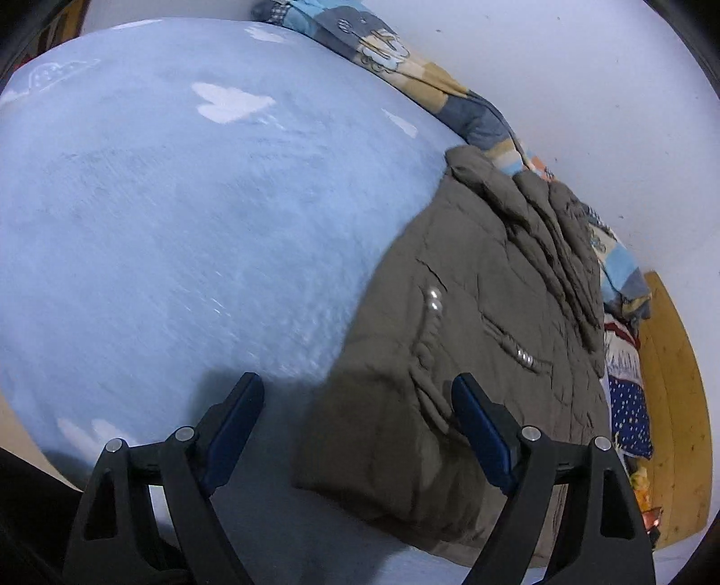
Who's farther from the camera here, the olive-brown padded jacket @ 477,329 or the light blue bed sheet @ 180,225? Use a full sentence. For the olive-brown padded jacket @ 477,329 versus the light blue bed sheet @ 180,225, the deeper object is the olive-brown padded jacket.
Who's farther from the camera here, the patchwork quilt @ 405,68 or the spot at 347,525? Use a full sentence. For the patchwork quilt @ 405,68 versus the spot at 347,525, the deeper object is the patchwork quilt @ 405,68.
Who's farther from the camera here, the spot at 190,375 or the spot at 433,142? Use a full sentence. For the spot at 190,375 versus the spot at 433,142, the deeper object is the spot at 433,142.
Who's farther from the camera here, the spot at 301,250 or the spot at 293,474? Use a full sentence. For the spot at 301,250 versus the spot at 293,474, the deeper object is the spot at 301,250.
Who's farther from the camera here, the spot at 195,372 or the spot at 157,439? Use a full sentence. For the spot at 195,372 versus the spot at 157,439, the deeper object is the spot at 195,372.
